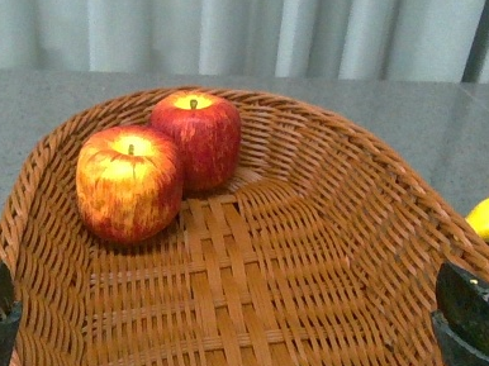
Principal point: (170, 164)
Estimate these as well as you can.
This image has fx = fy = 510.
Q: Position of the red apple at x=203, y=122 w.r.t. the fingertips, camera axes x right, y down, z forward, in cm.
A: (1.3, -5.0, 24.1)
